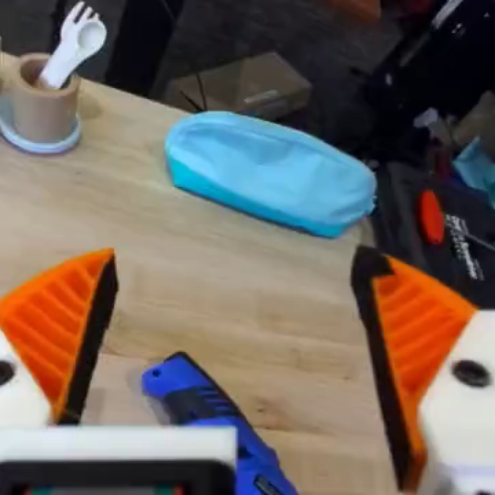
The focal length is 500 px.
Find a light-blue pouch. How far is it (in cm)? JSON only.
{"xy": [270, 171], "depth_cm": 52.4}
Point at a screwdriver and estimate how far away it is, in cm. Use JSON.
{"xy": [208, 410], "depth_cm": 37.4}
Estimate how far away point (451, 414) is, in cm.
10.9
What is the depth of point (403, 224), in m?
0.567
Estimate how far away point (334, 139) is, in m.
2.283
